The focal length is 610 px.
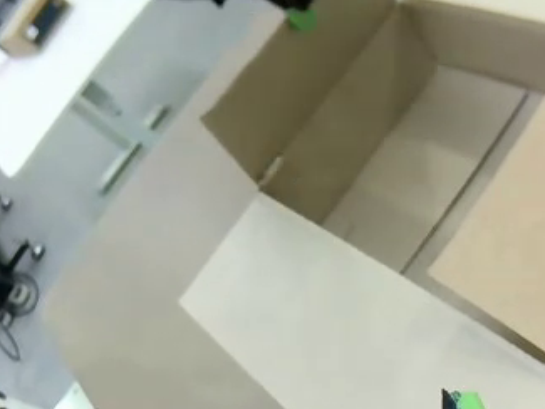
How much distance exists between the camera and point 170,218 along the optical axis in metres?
0.811

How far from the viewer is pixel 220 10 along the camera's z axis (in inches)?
117.68

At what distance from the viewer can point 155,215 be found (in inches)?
32.86

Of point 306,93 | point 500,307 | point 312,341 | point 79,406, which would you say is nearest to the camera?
point 500,307

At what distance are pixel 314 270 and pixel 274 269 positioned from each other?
0.134 ft

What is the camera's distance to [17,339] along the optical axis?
2.555 metres

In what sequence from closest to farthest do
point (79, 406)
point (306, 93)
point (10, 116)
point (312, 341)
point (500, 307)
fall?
point (500, 307) < point (312, 341) < point (306, 93) < point (79, 406) < point (10, 116)

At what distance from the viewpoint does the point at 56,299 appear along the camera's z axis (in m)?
0.877

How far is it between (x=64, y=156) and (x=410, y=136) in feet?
9.390

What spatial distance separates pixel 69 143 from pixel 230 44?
111.8 cm

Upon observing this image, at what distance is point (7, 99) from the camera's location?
171.5 centimetres

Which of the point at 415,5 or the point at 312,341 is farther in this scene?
the point at 415,5

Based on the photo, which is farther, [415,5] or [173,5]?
[173,5]

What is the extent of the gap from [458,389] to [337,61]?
32.9 cm

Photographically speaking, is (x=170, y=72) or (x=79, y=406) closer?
(x=79, y=406)

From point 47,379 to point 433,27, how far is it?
2166 mm

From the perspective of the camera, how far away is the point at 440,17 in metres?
0.586

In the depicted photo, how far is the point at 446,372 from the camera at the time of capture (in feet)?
1.247

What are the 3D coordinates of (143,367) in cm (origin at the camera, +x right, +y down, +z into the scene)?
(-15.3, 19.2, 69.3)

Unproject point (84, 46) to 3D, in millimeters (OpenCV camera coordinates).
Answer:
(-493, -431, 1548)

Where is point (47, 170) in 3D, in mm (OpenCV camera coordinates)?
(-1237, -210, 3235)

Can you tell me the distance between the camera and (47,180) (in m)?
3.173

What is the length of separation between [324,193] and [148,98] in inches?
96.99
